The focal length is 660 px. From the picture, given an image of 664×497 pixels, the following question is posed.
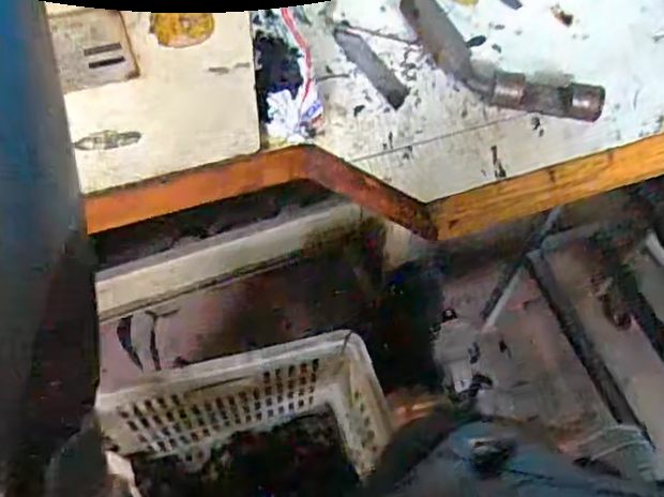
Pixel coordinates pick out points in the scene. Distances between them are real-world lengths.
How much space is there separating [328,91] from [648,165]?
0.232 meters

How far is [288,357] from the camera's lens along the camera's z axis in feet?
2.656

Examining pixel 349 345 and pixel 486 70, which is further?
pixel 349 345

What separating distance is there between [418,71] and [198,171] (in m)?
0.175

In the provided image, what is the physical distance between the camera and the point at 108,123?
37.4 cm

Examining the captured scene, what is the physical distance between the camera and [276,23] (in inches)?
17.93

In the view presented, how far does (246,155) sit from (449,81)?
156mm

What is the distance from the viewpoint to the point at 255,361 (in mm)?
807

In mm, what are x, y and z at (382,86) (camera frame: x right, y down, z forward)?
(36, -115, 472)

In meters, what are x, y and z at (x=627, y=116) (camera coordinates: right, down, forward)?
(0.207, -0.093, 0.465)

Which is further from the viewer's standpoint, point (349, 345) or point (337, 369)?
point (337, 369)

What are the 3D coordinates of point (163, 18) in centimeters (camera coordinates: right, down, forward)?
(-8.3, -11.3, 32.6)

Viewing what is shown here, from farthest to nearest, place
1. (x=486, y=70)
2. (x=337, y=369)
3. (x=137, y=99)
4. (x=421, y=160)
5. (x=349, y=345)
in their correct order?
1. (x=337, y=369)
2. (x=349, y=345)
3. (x=486, y=70)
4. (x=421, y=160)
5. (x=137, y=99)

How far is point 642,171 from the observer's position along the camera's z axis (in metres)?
0.469

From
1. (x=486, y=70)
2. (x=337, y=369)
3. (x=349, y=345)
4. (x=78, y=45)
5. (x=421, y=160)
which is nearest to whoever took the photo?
(x=78, y=45)

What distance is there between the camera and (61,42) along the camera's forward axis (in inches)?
12.34

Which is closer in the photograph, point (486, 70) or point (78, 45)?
point (78, 45)

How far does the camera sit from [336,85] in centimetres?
47.0

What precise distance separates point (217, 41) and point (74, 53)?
7.2 centimetres

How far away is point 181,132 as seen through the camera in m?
0.395

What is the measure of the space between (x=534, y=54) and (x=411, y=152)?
0.139 meters

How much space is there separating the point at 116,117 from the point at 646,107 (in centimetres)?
35.9

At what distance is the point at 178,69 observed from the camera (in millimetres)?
354
